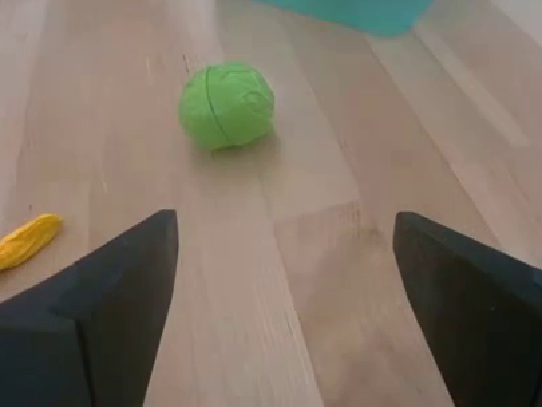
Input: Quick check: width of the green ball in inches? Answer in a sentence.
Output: The real-world width of the green ball is close to 2.0 in.
